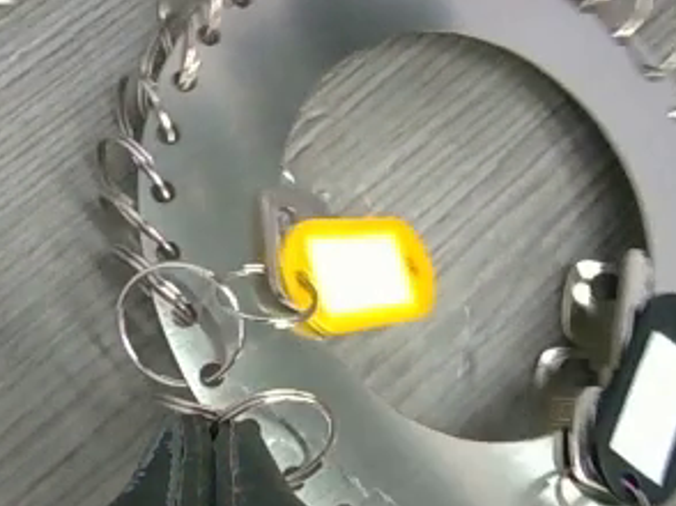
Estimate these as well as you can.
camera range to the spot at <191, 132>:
168 mm
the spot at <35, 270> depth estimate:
171 mm
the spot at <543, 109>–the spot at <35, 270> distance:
119 mm
